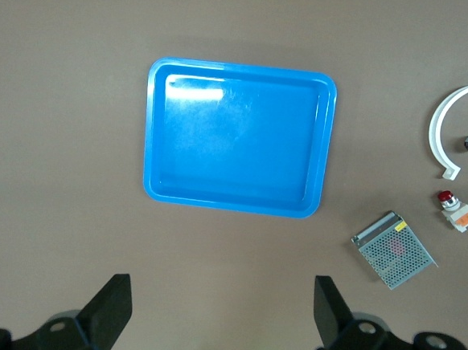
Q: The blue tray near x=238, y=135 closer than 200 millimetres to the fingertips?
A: no
